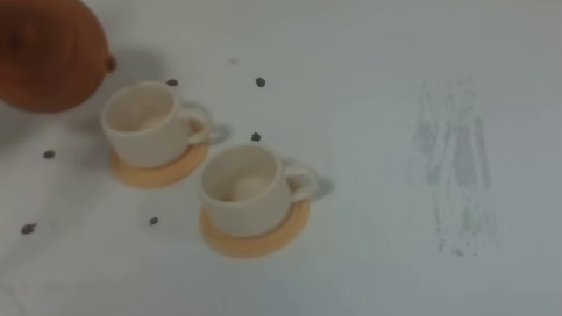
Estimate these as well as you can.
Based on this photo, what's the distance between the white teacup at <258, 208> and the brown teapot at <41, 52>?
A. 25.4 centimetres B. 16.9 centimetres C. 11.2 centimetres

B. 16.9 centimetres

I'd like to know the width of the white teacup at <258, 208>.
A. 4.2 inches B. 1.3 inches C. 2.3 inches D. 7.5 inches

C. 2.3 inches

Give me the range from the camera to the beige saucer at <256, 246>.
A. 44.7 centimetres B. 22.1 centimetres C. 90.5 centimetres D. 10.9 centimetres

A. 44.7 centimetres

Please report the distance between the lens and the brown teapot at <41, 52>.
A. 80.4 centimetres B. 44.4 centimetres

B. 44.4 centimetres

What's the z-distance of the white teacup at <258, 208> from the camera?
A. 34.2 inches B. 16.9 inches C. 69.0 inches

B. 16.9 inches

